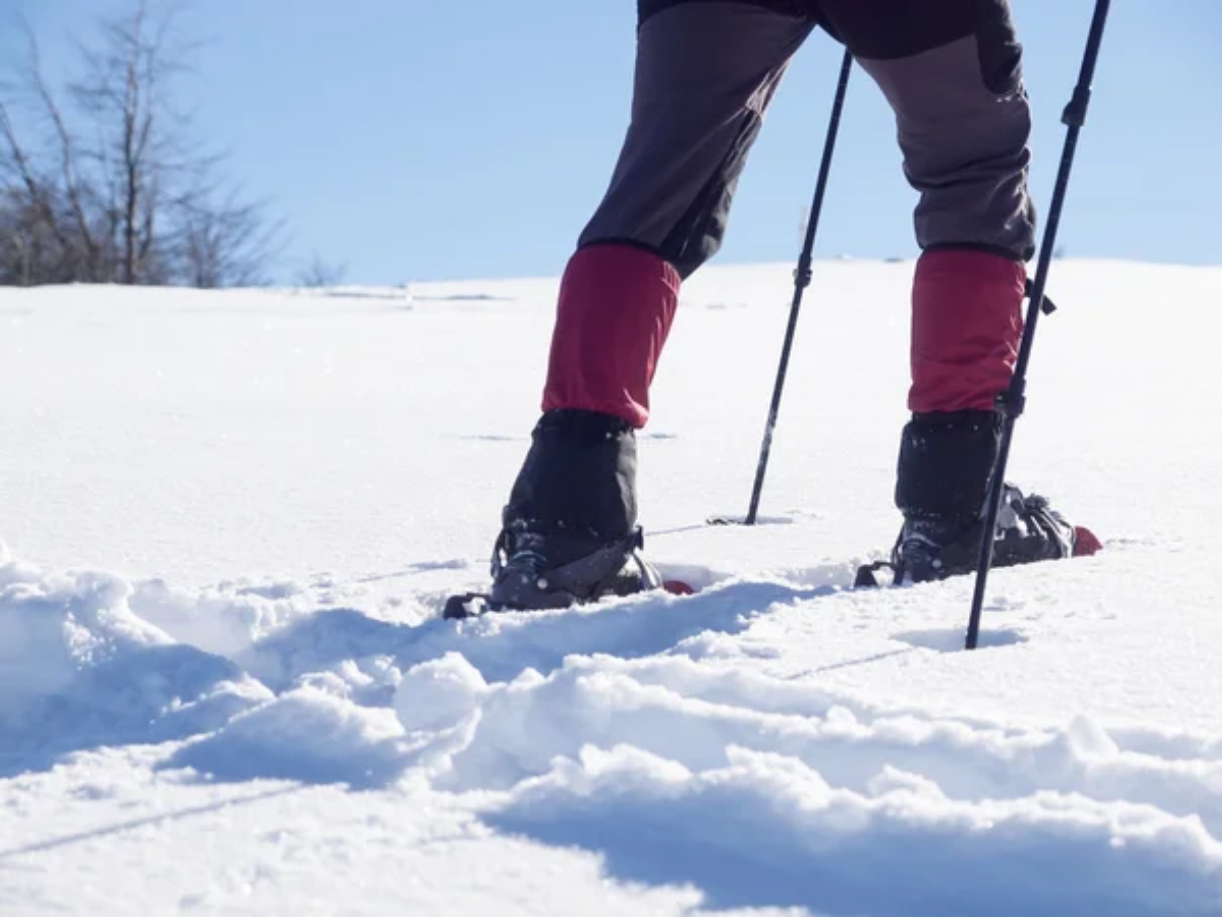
the depth at the snowshoe at [964, 543]? Report lengths in feet. Answer: ~7.8 feet
narrower than 0.2 feet, the gray trouser leg at [962, 149]? Reply YES or NO. Answer: NO
I'd like to know which is nearer the camera: the black boot at [571, 516] or the pole shaft at [803, 278]. Answer: The black boot
